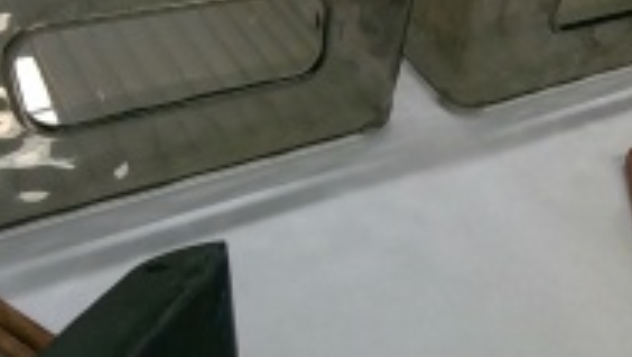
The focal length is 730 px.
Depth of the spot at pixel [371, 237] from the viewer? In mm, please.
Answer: 227 mm.
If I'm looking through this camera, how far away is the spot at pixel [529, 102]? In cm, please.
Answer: 28.5 cm.
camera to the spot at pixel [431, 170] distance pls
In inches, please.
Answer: 9.9 in.
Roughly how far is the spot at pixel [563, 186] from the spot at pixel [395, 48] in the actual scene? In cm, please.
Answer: 7.7 cm.
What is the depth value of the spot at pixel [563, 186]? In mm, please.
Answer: 251 mm.
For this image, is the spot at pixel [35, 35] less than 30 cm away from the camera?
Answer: Yes.
